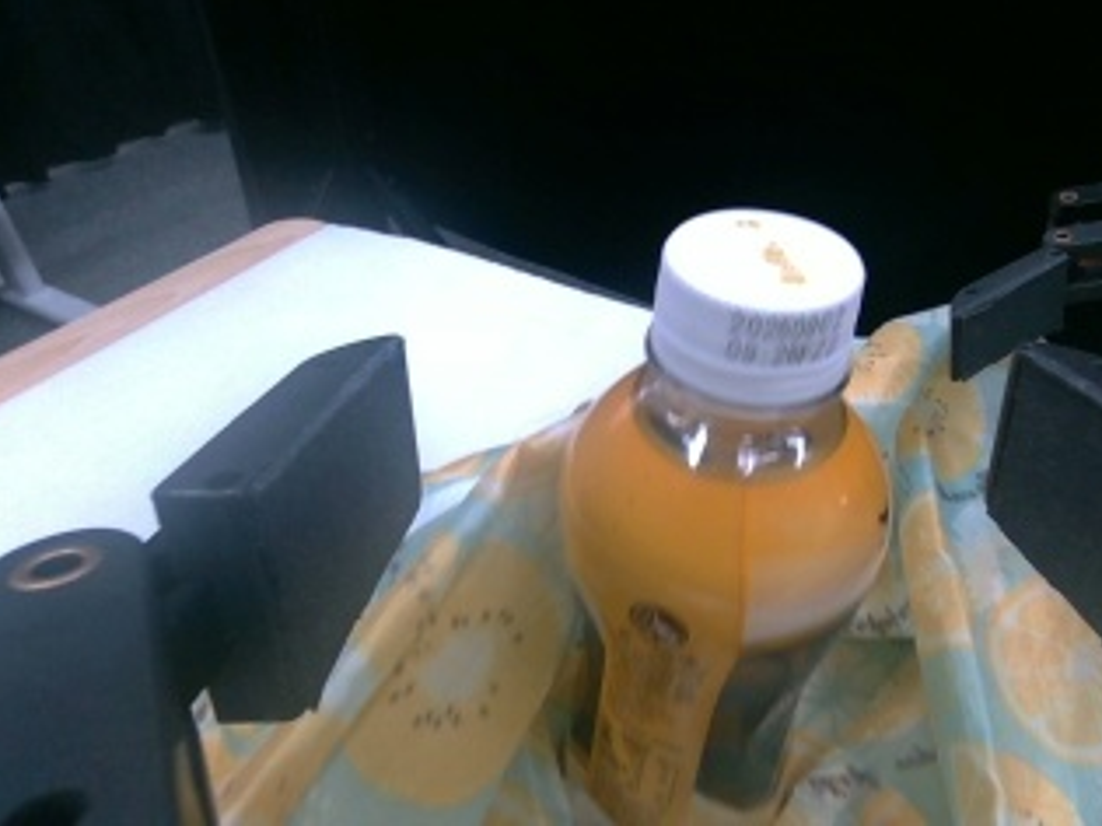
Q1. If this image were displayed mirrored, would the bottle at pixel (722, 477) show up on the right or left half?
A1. left

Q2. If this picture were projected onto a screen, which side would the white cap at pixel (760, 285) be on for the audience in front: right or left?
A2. right

